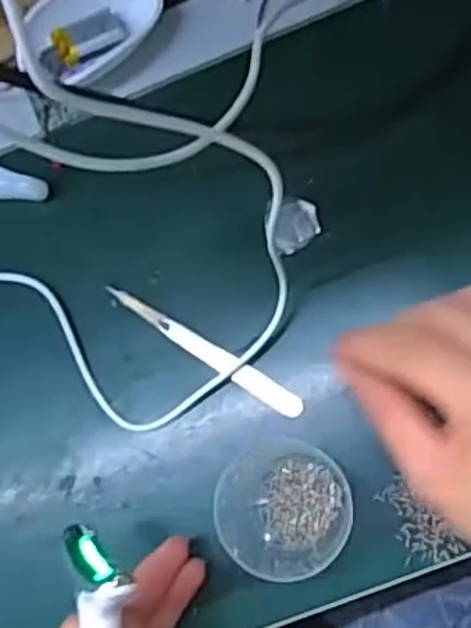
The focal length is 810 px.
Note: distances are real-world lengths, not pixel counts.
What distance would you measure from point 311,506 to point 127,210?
19.1cm

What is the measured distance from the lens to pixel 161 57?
0.458m

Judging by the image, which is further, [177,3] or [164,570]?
[177,3]

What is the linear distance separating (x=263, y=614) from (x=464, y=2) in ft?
1.125

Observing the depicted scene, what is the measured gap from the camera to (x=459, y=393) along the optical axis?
0.298 metres

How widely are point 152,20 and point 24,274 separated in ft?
0.518

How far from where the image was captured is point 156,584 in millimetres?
398

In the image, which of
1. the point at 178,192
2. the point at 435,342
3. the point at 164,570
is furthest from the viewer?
the point at 178,192

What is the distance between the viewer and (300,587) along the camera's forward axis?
0.415m

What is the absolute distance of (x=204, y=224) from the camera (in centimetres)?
45.2

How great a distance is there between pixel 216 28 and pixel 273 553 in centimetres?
28.8

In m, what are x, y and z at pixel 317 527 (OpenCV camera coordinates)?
(0.041, 0.107, 0.397)

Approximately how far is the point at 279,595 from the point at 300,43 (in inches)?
11.74

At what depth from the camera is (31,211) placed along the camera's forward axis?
465mm

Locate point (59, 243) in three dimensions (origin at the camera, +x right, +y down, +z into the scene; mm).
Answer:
(-97, -38, 463)

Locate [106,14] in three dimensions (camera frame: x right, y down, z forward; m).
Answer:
(-0.070, -0.164, 0.465)

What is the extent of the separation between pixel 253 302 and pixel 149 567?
0.489ft

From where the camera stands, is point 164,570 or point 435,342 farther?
point 164,570

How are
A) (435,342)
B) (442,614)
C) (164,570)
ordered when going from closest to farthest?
(435,342) < (164,570) < (442,614)

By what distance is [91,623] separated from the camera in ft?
1.137

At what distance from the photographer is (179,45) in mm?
461

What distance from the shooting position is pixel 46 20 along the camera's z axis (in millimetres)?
462

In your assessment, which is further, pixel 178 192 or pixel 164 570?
pixel 178 192
